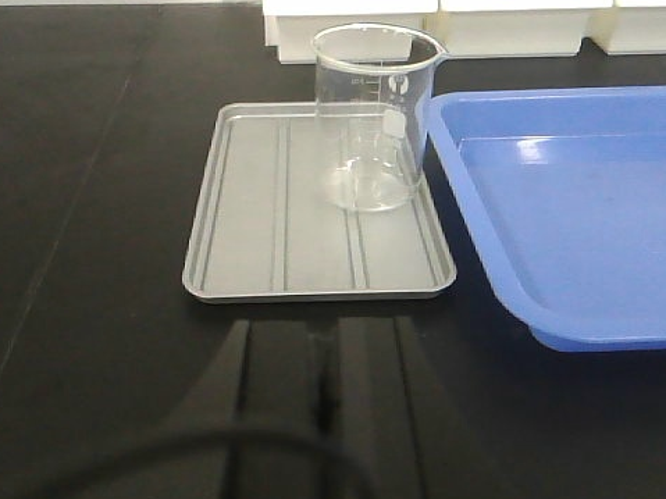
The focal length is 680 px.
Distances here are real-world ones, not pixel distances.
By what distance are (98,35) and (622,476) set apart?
62.8 cm

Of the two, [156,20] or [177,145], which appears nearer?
[177,145]

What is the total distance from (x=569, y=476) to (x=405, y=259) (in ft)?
0.476

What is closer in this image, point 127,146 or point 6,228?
point 6,228

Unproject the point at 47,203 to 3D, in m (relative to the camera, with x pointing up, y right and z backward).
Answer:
(0.029, -0.181, -0.437)

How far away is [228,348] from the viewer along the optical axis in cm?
10.5

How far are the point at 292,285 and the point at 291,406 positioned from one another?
0.280 meters

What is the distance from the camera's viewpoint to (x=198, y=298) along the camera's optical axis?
357 mm

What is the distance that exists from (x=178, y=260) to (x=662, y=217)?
0.290m

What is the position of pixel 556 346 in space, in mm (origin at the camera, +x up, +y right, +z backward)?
(-45, 104, -327)

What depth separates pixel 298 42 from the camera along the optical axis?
624 mm

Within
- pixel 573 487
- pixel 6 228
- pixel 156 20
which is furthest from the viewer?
pixel 156 20

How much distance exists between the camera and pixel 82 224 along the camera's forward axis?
0.419 m

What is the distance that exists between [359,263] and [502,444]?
0.426 feet

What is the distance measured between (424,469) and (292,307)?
11.10 inches

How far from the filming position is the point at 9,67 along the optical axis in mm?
627

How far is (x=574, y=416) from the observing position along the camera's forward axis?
1.002 ft

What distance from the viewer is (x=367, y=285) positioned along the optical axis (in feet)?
1.217

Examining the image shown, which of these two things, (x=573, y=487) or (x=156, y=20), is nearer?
(x=573, y=487)

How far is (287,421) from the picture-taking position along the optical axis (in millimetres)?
89

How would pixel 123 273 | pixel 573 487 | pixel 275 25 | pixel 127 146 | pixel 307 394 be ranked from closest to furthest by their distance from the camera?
1. pixel 307 394
2. pixel 573 487
3. pixel 123 273
4. pixel 127 146
5. pixel 275 25

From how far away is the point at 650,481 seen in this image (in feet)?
0.917

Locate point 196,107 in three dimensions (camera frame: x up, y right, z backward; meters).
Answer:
(0.116, -0.112, -0.557)
